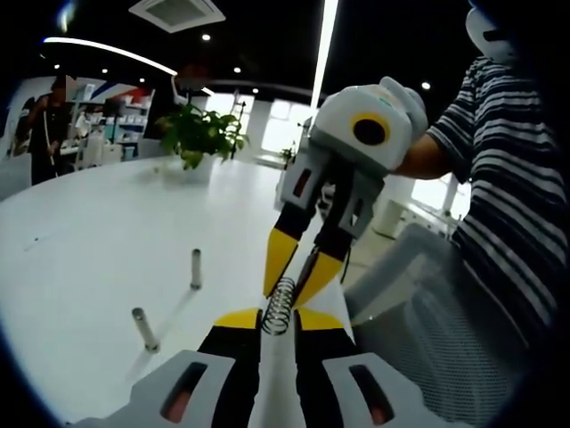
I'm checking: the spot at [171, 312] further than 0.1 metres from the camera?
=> yep
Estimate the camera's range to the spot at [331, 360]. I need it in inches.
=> 2.2
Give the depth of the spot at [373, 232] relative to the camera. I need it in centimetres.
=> 353.5
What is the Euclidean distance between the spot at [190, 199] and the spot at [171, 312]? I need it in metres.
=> 0.423
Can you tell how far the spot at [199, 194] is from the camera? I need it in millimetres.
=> 581
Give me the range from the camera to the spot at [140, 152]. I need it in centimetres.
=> 95.6
